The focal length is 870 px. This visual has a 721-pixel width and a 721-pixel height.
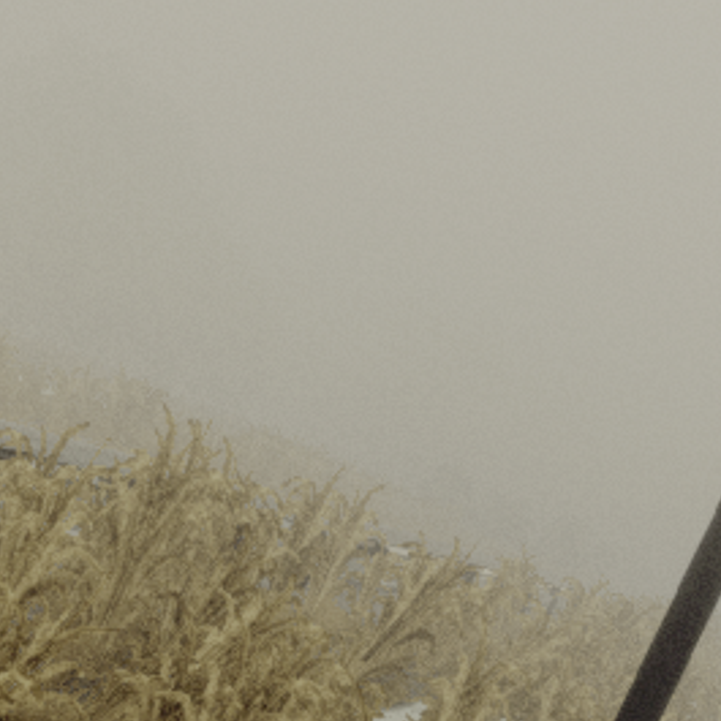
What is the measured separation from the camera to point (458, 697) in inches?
278

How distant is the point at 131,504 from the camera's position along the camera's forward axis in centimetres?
625

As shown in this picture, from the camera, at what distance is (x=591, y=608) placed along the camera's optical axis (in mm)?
15286

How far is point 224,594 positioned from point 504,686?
209 inches

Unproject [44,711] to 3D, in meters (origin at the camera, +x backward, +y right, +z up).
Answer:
(-5.11, -1.98, -2.22)

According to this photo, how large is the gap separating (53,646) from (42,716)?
1453 mm

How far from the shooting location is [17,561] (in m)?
5.20

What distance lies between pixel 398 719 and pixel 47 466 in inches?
206

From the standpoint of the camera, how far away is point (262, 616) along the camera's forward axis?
211 inches

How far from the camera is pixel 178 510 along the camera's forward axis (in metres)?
6.49

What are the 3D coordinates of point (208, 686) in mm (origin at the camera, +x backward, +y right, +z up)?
(-4621, -860, -1854)

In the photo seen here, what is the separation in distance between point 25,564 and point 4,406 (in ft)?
51.5
